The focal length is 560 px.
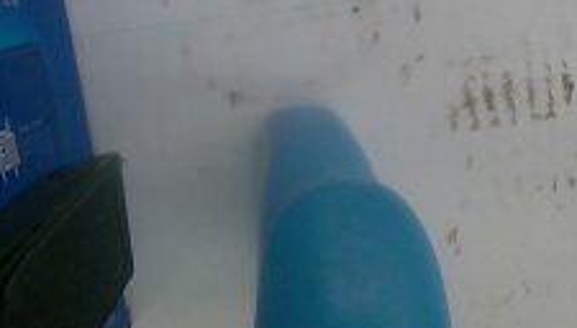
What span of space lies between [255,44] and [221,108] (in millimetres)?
37

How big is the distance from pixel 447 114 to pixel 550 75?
6.0 centimetres

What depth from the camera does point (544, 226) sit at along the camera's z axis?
317 millimetres

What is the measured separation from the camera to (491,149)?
0.994ft

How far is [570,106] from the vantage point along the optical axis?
29.9 centimetres

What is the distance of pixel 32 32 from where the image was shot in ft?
0.729

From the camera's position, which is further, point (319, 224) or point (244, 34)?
point (244, 34)

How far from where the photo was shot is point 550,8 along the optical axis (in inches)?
11.20

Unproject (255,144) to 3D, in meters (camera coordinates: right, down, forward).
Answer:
(-0.017, -0.010, 0.293)

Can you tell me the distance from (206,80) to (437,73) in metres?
0.120

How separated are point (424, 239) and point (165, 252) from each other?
18.6 cm

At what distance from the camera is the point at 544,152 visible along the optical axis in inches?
12.03

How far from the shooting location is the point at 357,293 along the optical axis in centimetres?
13.7

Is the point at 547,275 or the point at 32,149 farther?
the point at 547,275

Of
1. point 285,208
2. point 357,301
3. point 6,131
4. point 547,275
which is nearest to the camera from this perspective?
point 357,301

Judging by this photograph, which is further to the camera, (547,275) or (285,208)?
(547,275)

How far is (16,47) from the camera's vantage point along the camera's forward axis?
20.6cm

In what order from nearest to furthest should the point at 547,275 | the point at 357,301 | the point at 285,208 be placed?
the point at 357,301 → the point at 285,208 → the point at 547,275

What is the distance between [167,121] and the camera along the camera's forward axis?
287 mm

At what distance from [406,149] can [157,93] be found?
134 millimetres

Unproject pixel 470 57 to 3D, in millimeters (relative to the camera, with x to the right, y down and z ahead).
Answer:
(96, -56, 289)

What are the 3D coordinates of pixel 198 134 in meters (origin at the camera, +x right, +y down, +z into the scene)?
(-0.046, -0.015, 0.290)

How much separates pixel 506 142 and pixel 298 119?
11.8 centimetres
